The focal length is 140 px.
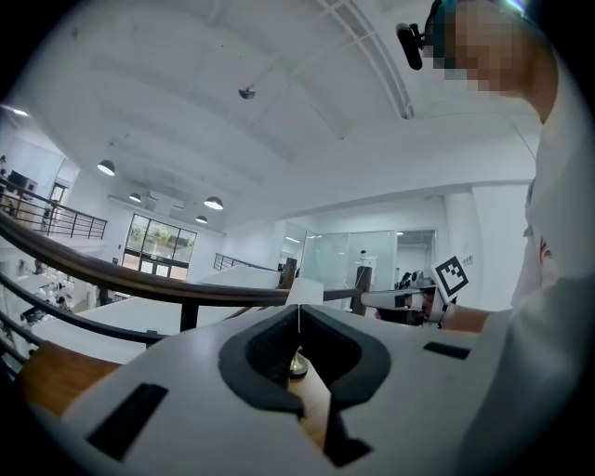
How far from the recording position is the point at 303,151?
9.459 ft

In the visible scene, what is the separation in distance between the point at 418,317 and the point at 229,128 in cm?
368.9

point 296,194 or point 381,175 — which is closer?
point 381,175

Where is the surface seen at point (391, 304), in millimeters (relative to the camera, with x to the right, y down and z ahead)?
(151, 106, 187)

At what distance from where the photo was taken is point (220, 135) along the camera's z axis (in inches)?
99.47

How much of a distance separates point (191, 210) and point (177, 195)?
0.983 metres

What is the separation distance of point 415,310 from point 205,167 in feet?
16.295

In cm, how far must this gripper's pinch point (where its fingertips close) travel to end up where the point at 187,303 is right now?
49.7

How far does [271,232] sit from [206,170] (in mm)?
2857

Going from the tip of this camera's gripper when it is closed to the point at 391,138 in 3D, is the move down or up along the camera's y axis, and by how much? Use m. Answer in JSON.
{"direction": "up", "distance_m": 1.476}

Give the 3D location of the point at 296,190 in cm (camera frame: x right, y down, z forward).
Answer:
(-2.1, -97.2, 276.1)

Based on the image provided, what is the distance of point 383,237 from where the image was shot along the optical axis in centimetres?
316.1

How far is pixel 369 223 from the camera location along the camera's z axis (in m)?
3.456

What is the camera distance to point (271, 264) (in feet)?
11.314

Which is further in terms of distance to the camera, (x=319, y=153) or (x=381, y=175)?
(x=319, y=153)

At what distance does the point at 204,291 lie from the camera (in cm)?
42.5

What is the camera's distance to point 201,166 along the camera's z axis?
11.416ft

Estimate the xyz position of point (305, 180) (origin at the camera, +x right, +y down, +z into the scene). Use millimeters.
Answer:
(162, -1121, 2633)

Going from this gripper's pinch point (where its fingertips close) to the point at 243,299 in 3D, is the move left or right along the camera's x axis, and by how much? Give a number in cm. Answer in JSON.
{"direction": "left", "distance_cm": 22.6}

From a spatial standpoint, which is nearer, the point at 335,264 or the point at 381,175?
the point at 381,175

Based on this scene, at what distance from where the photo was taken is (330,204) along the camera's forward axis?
2053 mm

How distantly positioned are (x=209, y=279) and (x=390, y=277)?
3.528 metres

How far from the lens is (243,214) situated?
4.508 meters

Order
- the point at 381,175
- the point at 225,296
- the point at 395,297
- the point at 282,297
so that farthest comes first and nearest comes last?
the point at 381,175 → the point at 282,297 → the point at 225,296 → the point at 395,297

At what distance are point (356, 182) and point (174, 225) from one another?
22.814 ft

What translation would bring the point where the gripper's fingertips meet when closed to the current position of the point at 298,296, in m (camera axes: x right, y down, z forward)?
(-0.002, 0.151, 0.361)

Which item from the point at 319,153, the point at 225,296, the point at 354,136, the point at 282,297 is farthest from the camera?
the point at 319,153
